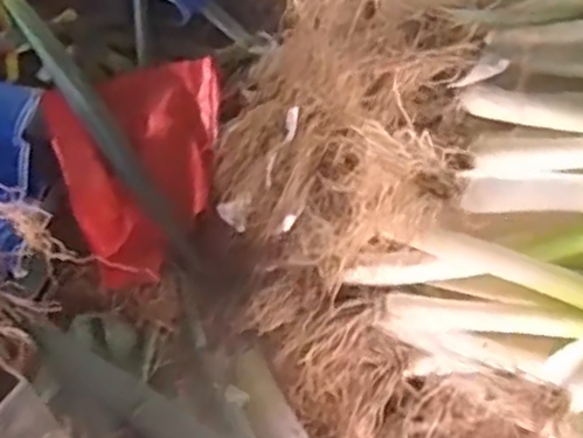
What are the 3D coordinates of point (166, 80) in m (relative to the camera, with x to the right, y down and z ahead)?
(-0.135, -0.151, 0.894)

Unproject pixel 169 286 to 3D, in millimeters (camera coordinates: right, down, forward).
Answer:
(-118, 66, 807)

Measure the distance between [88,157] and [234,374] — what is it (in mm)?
276

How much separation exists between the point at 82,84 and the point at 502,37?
468 mm

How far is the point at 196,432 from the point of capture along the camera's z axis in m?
0.752

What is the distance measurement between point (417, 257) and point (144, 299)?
296 millimetres

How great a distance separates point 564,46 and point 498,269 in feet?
0.624

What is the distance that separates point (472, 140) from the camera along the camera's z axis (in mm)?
664

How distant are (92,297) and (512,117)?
44.1cm

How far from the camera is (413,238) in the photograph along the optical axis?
63.8 centimetres

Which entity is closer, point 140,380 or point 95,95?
point 140,380

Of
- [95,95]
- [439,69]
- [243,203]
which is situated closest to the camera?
[439,69]

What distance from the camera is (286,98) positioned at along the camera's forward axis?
0.792 metres

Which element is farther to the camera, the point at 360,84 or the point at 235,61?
the point at 235,61

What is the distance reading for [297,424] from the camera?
2.483ft

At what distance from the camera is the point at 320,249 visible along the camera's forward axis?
25.21 inches

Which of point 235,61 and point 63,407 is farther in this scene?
point 235,61

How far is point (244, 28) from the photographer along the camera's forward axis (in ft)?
3.209

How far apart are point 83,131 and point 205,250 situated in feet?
0.626

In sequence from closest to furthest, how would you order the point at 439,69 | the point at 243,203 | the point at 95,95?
the point at 439,69, the point at 243,203, the point at 95,95

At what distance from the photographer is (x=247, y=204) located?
2.493ft

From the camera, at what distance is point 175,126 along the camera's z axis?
0.879m

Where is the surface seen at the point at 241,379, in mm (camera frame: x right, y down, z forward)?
(-48, 156, 796)
